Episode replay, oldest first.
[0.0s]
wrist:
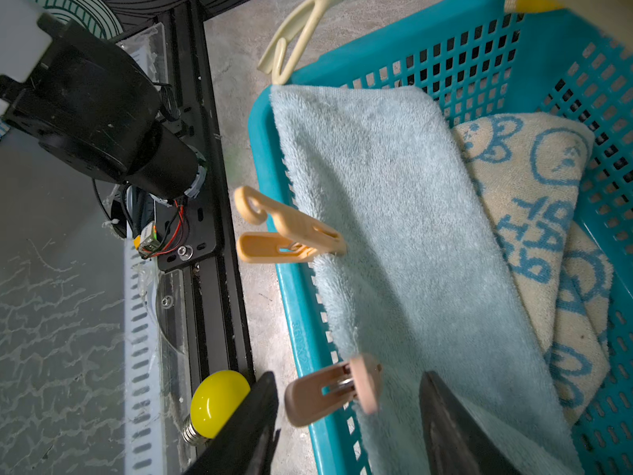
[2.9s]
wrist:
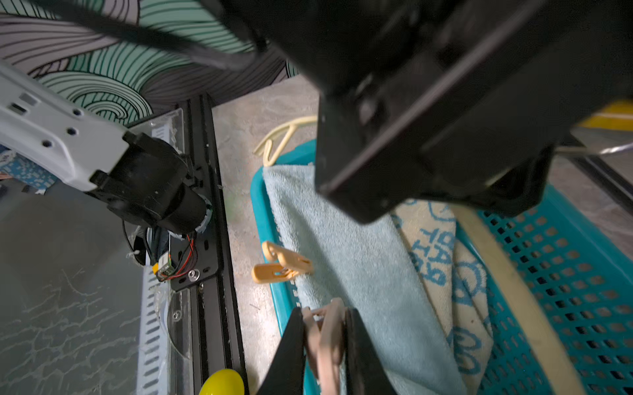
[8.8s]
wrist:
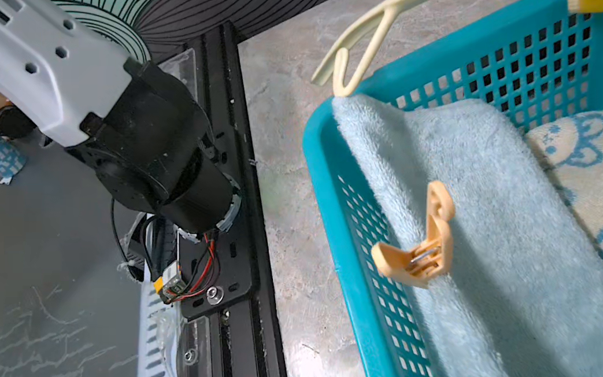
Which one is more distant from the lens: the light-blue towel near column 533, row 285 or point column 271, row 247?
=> Point column 271, row 247
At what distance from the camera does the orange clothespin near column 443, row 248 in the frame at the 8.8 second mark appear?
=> ~155 millimeters
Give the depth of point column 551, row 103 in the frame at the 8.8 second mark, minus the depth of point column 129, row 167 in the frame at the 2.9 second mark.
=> 58 millimeters
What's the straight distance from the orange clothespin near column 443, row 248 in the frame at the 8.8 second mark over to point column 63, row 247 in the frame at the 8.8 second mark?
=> ~463 millimeters
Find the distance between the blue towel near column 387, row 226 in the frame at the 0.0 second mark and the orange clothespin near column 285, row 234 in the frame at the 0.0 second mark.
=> ~88 millimeters
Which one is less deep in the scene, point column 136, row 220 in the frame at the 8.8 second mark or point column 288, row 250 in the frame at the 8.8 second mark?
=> Point column 288, row 250 in the frame at the 8.8 second mark
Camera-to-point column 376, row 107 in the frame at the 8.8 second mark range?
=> ~243 millimeters
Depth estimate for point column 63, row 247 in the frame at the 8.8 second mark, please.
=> ~480 millimeters
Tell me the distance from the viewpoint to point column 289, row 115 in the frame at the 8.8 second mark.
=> ~446 millimeters
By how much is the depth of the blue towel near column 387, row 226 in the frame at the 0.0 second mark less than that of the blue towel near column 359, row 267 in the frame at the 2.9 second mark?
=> 54 millimeters
